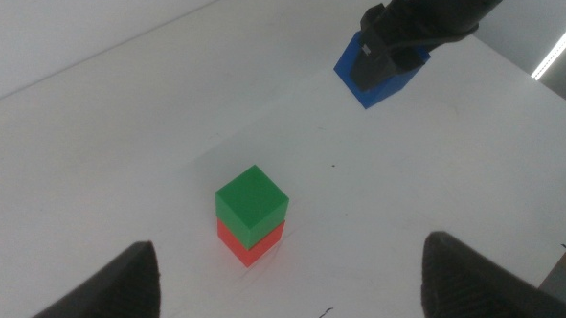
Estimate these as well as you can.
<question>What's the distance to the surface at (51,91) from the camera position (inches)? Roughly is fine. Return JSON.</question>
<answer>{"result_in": 24}</answer>
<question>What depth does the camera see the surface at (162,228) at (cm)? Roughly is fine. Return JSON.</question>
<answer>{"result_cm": 49}</answer>
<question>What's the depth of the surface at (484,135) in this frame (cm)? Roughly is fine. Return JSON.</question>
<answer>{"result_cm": 60}</answer>
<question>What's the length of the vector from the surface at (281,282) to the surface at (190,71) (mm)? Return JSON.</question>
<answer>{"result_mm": 345}</answer>
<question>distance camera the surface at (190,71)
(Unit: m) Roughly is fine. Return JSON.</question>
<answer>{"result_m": 0.64}</answer>
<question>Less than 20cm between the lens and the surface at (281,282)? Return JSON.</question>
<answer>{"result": false}</answer>
